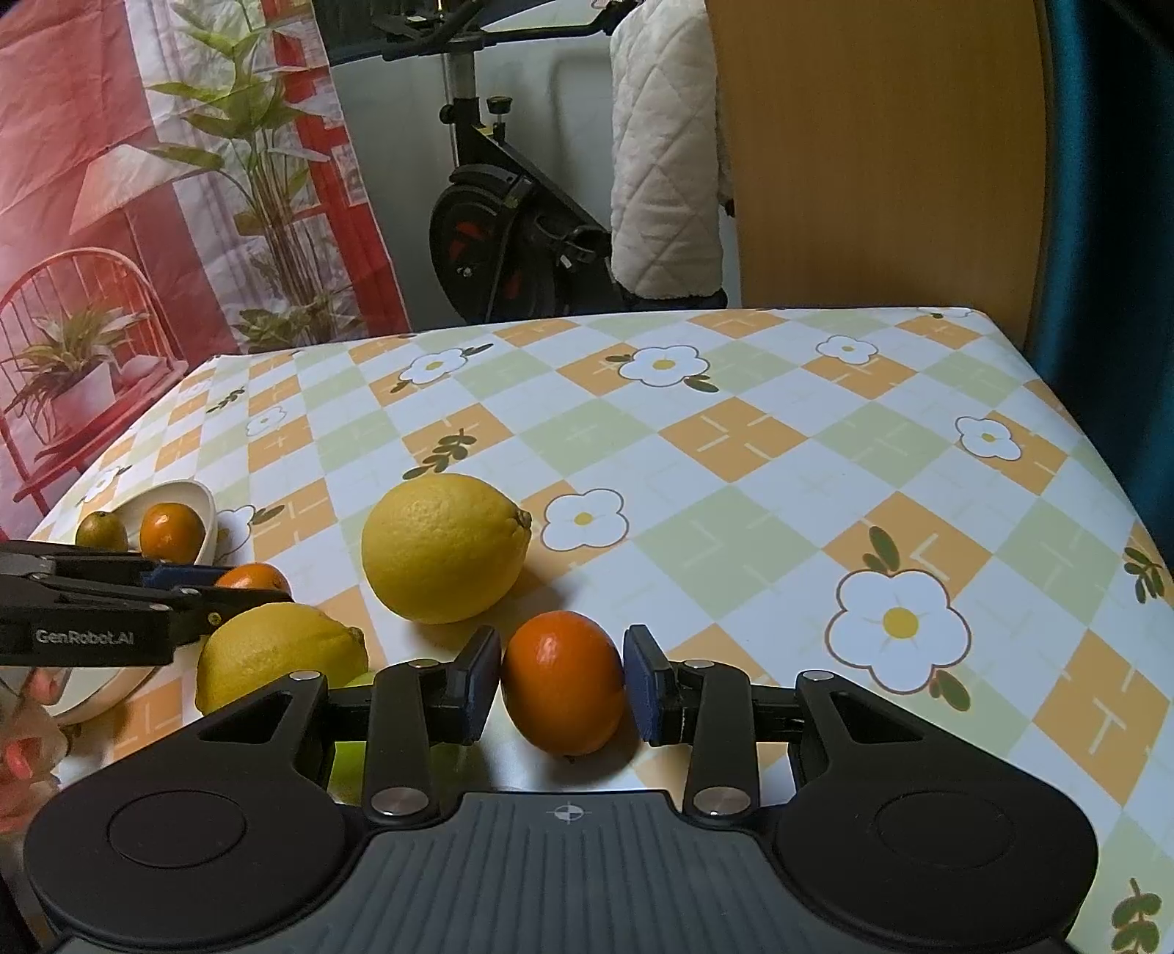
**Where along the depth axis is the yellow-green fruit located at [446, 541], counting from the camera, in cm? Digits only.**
18.2

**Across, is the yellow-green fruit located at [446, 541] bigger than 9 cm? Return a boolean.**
false

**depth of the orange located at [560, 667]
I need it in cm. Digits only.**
13.2

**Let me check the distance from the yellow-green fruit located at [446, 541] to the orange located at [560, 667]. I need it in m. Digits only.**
0.069

